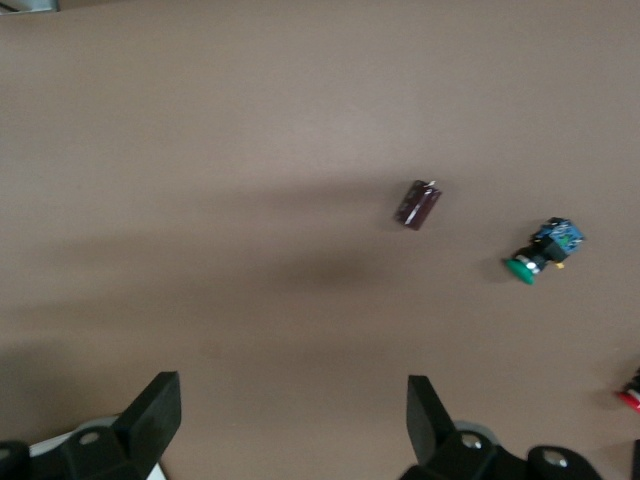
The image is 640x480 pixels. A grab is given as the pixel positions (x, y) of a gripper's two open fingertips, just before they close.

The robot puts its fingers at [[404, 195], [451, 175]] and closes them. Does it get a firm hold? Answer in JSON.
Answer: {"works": false, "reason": "finger_hits_object"}

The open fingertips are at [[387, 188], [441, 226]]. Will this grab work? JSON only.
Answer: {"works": true}

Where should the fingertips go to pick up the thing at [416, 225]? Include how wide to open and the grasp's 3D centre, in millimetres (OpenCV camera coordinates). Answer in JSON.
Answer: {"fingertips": [[397, 193], [435, 215]], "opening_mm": 51, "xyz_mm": [108, -42, 443]}

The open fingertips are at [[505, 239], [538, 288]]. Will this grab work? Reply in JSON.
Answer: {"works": true}

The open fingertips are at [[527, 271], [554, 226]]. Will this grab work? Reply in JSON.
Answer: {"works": false, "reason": "too_narrow"}

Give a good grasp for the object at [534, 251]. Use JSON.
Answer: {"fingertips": [[524, 232], [558, 269]]}

